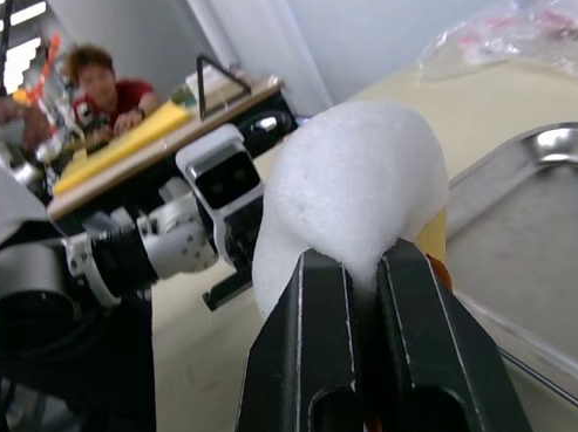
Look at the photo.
(1) distance camera the spot at column 527, row 276
Solution: 11.1 inches
(2) Depth estimate for the spot at column 289, row 166, please.
Solution: 3.8 inches
(3) what is distance of the spot at column 388, row 120 to the camera
Solution: 3.7 inches
(4) How far from the camera would you say the spot at column 191, row 341 is?
Solution: 16.0 inches
(5) Need depth of the spot at column 61, row 349 from the camera.
Solution: 15.7 inches
(6) Work out which of the spot at column 571, row 145 and the spot at column 408, row 122 is closer to the camera.
Solution: the spot at column 408, row 122
(7) In the actual world, the spot at column 571, row 145 is how far from the spot at column 408, row 122?
Solution: 13.4 inches
